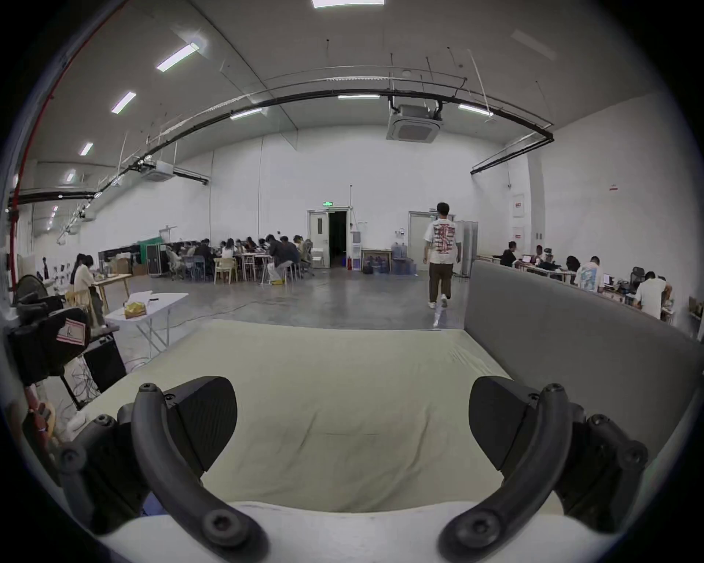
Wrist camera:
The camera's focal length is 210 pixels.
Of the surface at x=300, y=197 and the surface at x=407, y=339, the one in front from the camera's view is the surface at x=407, y=339.
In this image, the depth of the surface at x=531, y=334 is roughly 0.67 metres.
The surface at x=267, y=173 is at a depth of 6.80 metres.
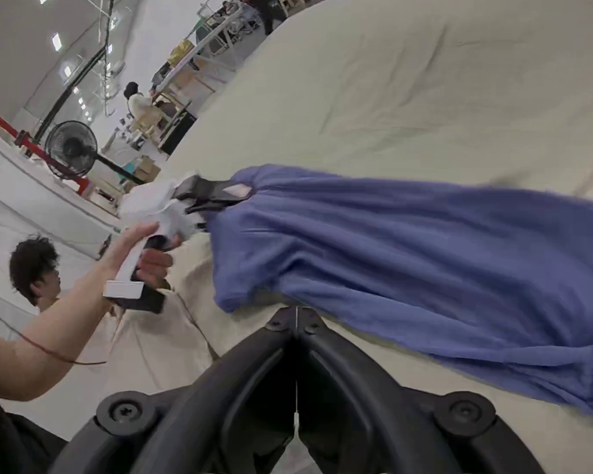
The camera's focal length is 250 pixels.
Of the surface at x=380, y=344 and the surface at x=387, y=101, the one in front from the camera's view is the surface at x=380, y=344.
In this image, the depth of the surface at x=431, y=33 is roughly 0.32 metres.
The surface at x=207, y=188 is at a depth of 0.34 metres.
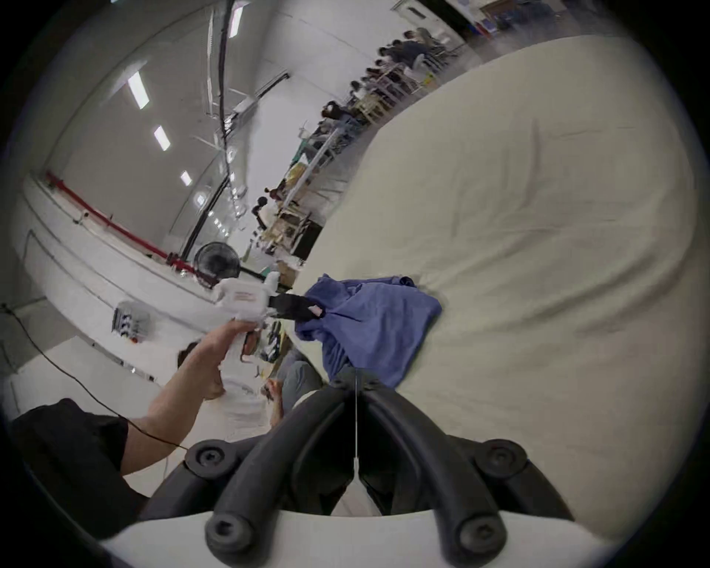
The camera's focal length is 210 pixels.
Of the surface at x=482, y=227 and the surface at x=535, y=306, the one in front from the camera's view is the surface at x=535, y=306.
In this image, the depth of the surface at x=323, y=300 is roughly 0.47 metres.
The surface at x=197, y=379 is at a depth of 0.30 metres.
